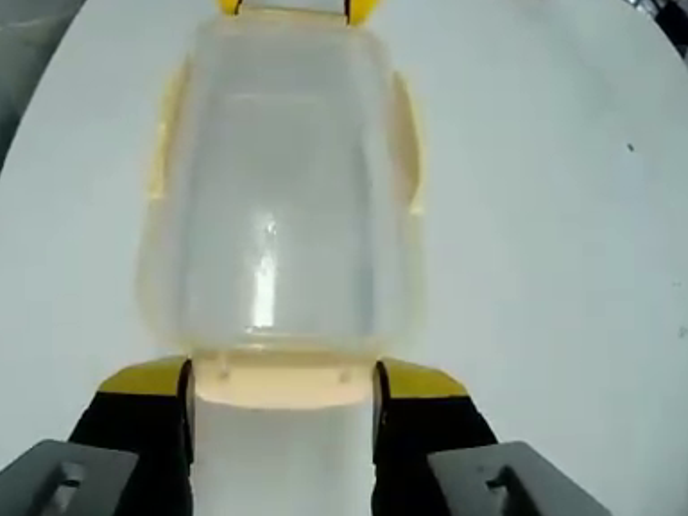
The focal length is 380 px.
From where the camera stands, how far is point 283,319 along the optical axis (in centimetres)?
19.8

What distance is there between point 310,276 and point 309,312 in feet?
0.066

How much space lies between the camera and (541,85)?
321mm

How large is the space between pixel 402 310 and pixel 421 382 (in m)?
0.115

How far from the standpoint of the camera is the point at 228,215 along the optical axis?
8.13 inches

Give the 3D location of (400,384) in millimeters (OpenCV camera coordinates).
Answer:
(17, 35, 102)

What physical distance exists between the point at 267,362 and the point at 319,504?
11.2 centimetres

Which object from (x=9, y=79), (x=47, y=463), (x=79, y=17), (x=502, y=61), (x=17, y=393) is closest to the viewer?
(x=47, y=463)

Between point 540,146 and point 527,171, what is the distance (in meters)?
0.038

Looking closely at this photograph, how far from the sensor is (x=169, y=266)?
0.191m

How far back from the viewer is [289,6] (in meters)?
0.277

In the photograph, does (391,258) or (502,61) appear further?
(502,61)

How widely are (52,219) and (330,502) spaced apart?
0.755 ft

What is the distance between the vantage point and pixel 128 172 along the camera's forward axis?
20.1 cm

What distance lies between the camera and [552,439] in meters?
0.213

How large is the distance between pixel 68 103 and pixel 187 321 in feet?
0.608

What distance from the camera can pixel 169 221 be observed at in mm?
197

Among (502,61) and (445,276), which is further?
(502,61)

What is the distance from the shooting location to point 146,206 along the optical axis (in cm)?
19.8

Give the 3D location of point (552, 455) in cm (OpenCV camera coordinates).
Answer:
(15.0, 14.2, 21.0)

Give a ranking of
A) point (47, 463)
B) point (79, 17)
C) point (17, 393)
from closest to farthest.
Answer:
point (47, 463) → point (17, 393) → point (79, 17)

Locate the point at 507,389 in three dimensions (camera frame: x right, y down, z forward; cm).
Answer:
(10.6, 8.6, 21.7)

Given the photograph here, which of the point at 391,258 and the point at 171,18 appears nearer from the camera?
the point at 391,258
